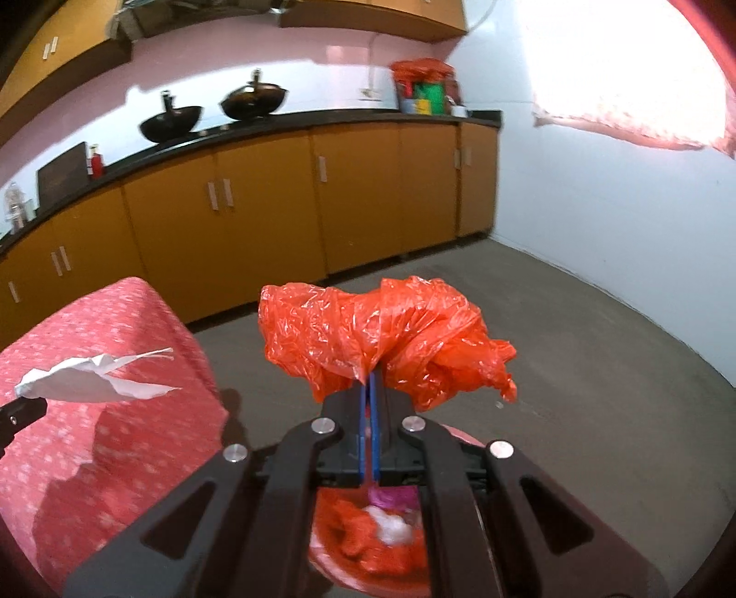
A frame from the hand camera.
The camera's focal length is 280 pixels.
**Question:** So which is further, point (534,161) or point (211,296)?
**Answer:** point (534,161)

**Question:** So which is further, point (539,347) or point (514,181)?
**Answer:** point (514,181)

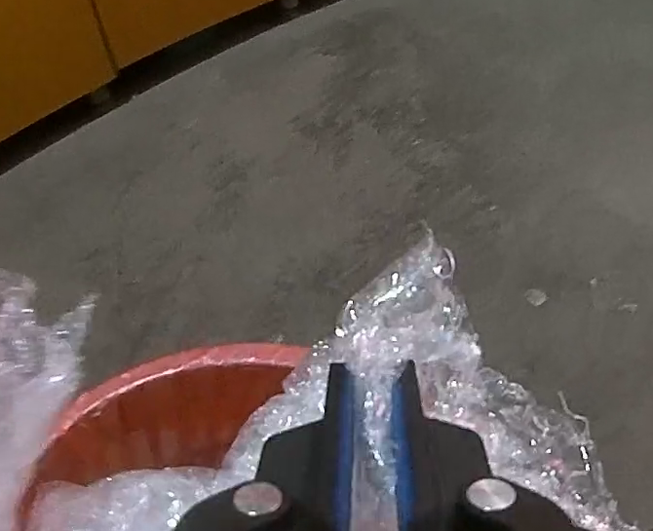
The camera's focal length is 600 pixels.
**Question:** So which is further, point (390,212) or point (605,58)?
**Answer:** point (605,58)

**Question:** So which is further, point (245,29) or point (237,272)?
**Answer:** point (245,29)

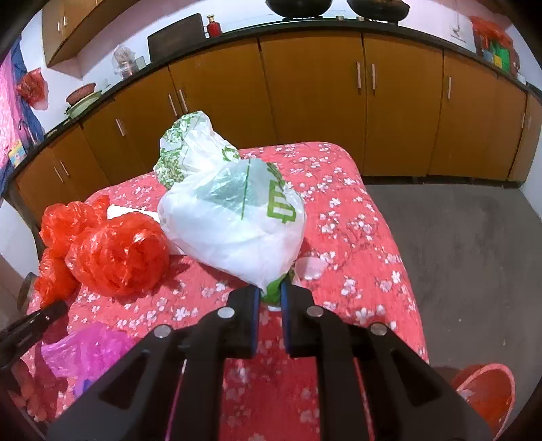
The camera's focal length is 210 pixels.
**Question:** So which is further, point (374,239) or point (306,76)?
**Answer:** point (306,76)

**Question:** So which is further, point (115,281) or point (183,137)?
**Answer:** point (183,137)

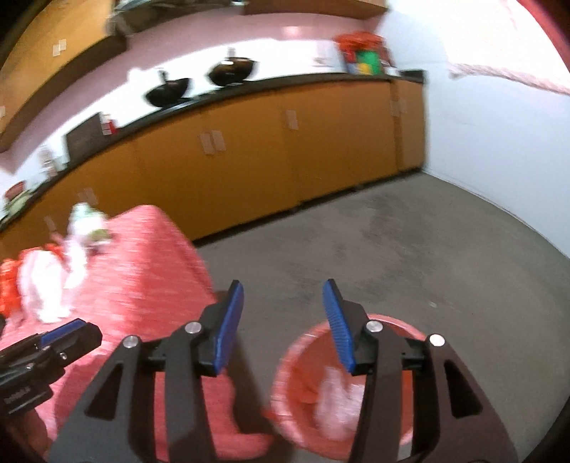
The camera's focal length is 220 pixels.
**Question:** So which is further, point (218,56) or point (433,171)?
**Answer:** point (433,171)

